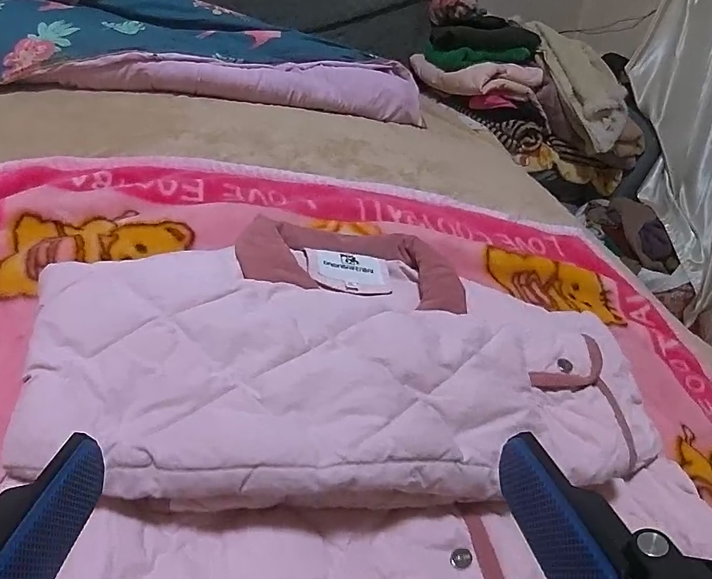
What is the distance between the camera and the surface at <618, 127>? Answer: 162 centimetres
What is the distance between the camera and the surface at <636, 37>? Answer: 174 centimetres
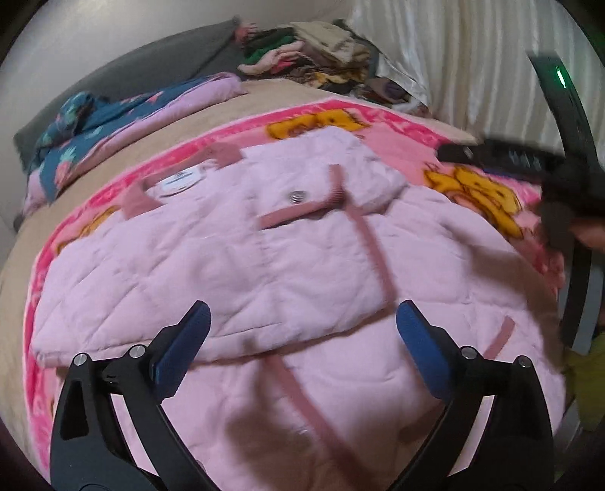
What is the distance between the camera and the surface at <187, 210>? Answer: 20 centimetres
What is the distance between the camera and the surface at <379, 94>? Answer: 127 centimetres
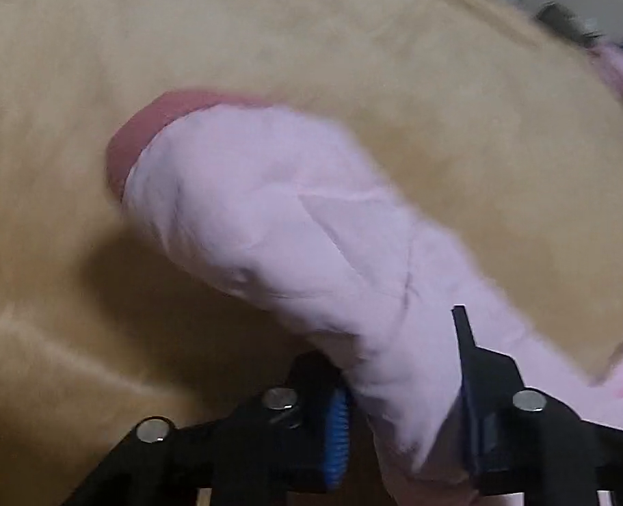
What is the distance between the camera and the surface at <613, 142>? Answer: 61 centimetres
What is the distance between the camera and the surface at <542, 248>? Answer: 31 centimetres
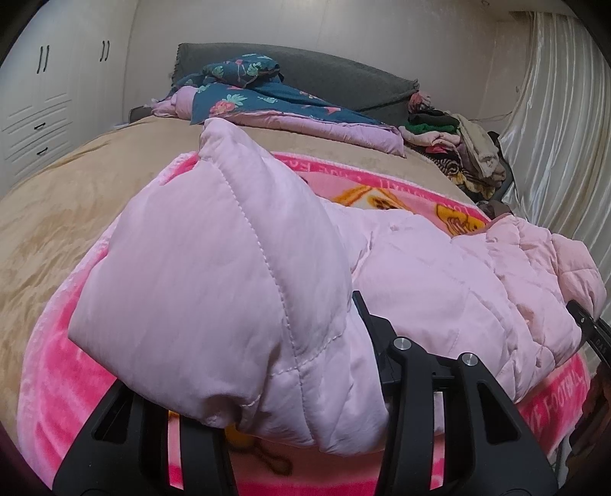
What is the distance between the camera and the surface at <458, 119>? Answer: 145 centimetres
What is the distance between the camera and the surface at <427, 385>? Answer: 5 centimetres
